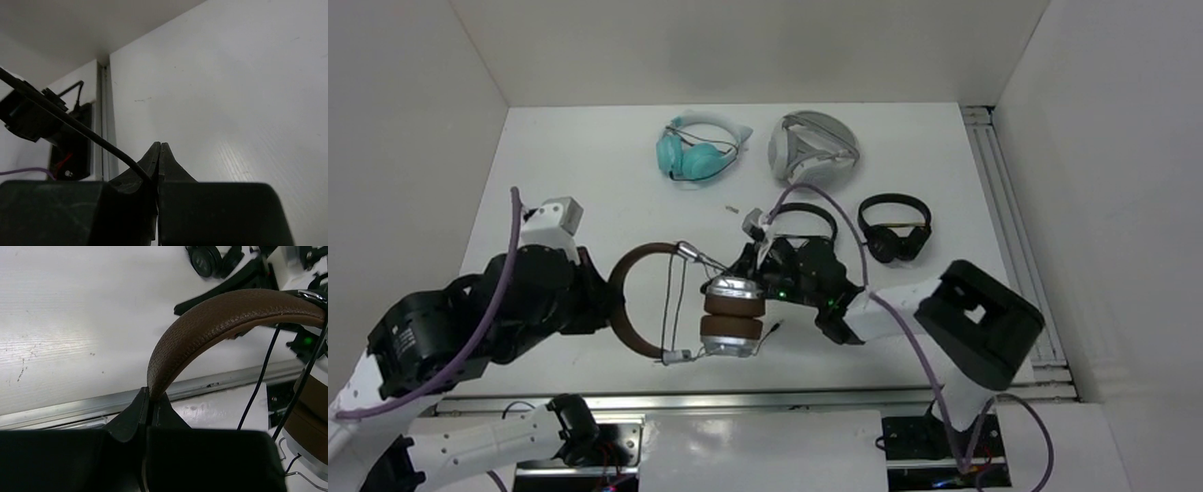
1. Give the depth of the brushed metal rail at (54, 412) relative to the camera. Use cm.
~39.3 cm
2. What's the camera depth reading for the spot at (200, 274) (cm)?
~47.8 cm
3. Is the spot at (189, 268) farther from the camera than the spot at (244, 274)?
Yes
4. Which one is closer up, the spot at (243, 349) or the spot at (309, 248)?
The spot at (309, 248)
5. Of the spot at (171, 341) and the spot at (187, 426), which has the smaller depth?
The spot at (187, 426)
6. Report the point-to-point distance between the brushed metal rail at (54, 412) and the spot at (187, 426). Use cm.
~37.9 cm
